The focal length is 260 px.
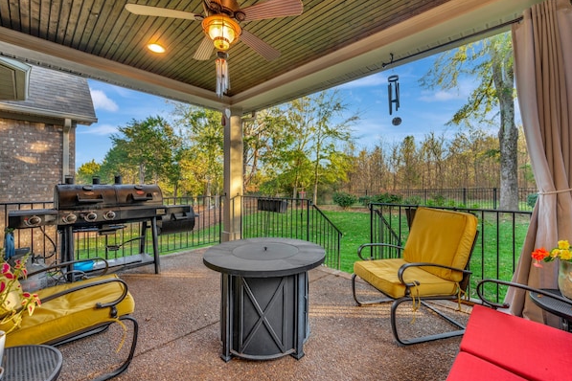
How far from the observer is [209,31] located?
77.0 inches

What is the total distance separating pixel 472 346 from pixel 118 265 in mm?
3650

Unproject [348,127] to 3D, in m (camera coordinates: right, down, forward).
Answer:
(2.32, -2.34, 9.35)

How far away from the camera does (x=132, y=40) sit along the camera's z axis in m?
2.98

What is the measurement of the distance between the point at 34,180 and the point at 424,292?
25.8ft

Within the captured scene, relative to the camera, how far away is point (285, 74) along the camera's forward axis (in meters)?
3.77

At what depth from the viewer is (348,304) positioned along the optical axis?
2.55 m

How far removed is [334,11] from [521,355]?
2.84 m

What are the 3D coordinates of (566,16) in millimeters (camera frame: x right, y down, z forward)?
(2080, -1290, 1822)

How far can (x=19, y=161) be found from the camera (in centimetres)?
566

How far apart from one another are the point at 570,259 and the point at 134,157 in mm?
10808

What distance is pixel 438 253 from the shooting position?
225cm

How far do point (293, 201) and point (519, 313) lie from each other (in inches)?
134

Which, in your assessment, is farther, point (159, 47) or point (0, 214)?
point (0, 214)

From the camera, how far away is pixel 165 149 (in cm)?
941

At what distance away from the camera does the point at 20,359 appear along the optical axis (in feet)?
3.59

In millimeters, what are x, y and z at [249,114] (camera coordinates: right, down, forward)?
(-754, -1600, 5309)

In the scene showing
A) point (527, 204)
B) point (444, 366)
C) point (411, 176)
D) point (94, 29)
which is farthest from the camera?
point (411, 176)

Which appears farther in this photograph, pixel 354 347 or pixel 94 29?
pixel 94 29

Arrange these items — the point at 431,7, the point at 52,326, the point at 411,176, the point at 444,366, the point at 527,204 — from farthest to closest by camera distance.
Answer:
the point at 411,176 → the point at 527,204 → the point at 431,7 → the point at 444,366 → the point at 52,326

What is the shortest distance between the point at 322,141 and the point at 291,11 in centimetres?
775

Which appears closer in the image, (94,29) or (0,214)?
(94,29)

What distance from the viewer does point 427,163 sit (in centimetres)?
707
